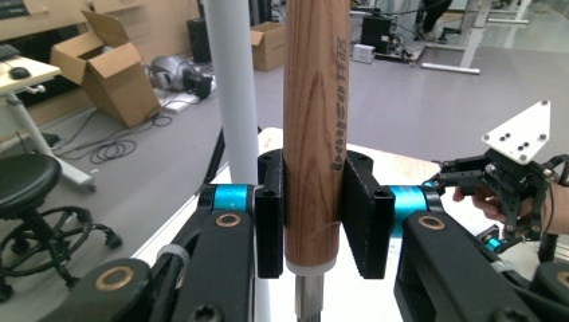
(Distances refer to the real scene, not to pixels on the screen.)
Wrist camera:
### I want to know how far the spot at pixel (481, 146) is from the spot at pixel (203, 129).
Approximately 1778 millimeters

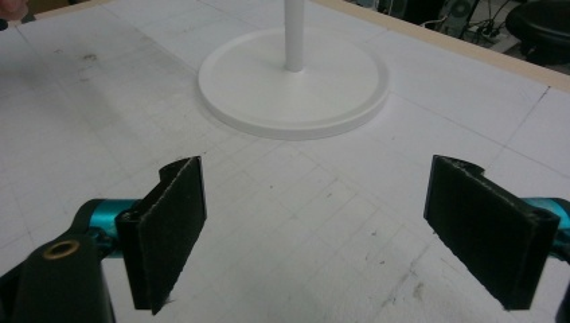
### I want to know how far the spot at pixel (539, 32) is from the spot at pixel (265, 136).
Approximately 1072 millimeters

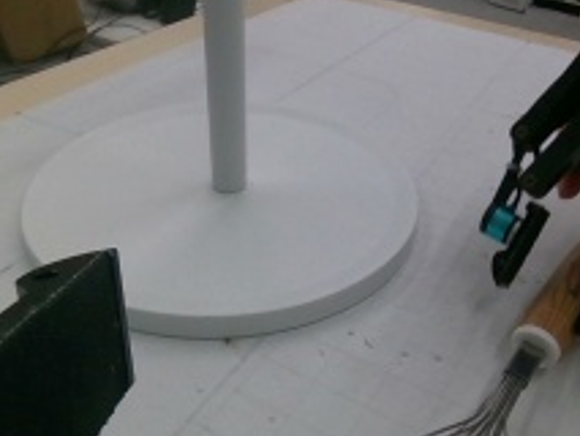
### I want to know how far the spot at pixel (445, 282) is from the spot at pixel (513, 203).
Approximately 51 millimeters

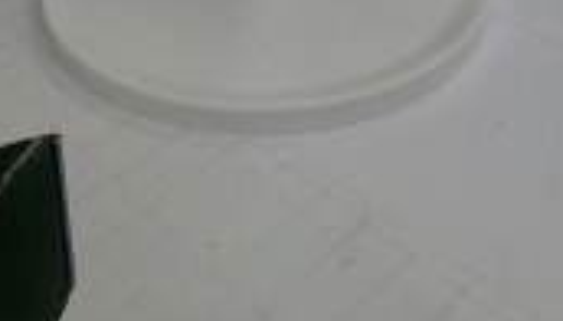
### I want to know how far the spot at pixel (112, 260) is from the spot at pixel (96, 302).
Approximately 16 millimeters

